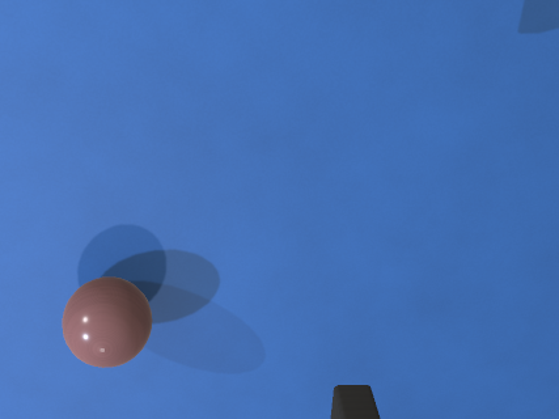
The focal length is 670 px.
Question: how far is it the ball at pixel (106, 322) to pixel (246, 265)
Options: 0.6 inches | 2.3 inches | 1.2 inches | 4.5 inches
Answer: 2.3 inches

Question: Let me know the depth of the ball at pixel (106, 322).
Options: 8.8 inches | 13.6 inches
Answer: 8.8 inches

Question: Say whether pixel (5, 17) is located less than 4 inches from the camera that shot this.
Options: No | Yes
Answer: No

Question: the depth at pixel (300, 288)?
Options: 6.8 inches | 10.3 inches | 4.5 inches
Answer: 10.3 inches

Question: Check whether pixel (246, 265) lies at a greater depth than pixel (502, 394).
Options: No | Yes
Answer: No

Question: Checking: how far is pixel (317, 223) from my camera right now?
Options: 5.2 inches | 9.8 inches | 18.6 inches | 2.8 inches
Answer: 9.8 inches

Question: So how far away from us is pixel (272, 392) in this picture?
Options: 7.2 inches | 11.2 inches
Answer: 11.2 inches

